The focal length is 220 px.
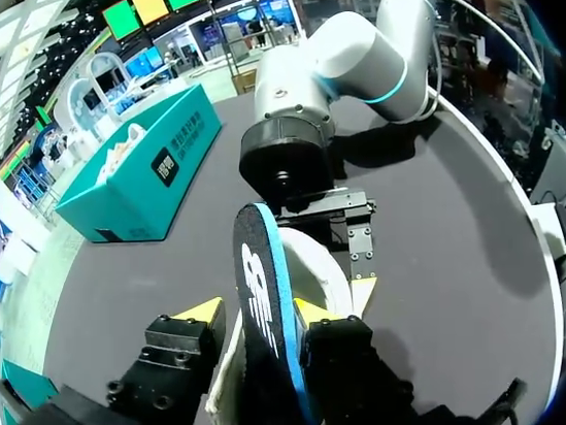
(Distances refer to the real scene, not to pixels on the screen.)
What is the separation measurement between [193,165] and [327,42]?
338 mm

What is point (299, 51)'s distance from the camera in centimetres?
24.6

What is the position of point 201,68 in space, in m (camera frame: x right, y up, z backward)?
(-2.089, 3.903, -4.640)

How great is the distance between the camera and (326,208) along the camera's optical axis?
181 mm

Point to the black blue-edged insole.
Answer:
[261, 305]

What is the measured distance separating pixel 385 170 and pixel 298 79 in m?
0.18

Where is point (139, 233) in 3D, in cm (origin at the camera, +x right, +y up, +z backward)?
(-24.3, -3.5, -31.4)

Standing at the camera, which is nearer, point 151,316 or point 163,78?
point 151,316

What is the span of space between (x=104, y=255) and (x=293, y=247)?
455mm

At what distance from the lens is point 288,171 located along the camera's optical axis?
0.16m

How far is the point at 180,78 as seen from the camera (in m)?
3.93

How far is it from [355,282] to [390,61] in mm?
241

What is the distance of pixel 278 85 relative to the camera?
8.92 inches

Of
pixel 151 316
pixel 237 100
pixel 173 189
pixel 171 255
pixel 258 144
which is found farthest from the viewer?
pixel 237 100

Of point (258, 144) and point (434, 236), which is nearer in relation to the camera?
point (258, 144)

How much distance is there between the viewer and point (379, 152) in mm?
331

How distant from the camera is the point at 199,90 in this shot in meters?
0.43

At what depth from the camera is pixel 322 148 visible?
0.501ft
